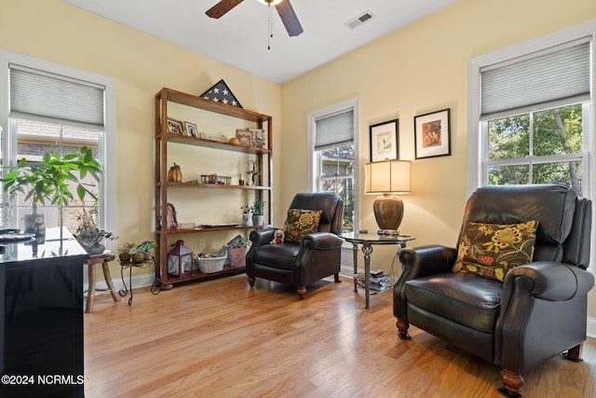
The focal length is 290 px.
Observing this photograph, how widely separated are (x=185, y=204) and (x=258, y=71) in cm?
214

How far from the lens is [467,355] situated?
1.81m

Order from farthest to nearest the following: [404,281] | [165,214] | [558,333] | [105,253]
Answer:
[165,214], [105,253], [404,281], [558,333]

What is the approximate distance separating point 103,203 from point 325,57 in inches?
123

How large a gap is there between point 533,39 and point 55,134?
169 inches

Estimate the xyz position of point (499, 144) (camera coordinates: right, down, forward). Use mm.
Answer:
(1790, -479, 2607)

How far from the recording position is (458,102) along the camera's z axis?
2748mm

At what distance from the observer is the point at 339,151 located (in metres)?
3.96

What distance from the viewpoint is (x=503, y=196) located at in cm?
209

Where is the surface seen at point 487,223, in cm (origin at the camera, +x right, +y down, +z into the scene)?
(135, 17, 210)

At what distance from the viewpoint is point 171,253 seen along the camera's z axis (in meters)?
3.29

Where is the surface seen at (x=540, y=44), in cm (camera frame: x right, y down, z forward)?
(190, -121, 230)

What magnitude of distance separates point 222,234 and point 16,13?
2.90 metres

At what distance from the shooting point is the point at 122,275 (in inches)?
120

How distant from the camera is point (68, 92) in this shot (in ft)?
9.41

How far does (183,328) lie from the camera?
2.20 metres

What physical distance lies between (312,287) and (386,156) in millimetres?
1679

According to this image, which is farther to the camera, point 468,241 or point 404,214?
point 404,214

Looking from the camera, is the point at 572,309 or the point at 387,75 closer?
the point at 572,309

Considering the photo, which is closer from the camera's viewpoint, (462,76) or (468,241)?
(468,241)

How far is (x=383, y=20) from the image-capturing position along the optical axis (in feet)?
10.0

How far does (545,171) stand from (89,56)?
430cm

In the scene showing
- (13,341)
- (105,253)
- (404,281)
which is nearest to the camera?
(13,341)
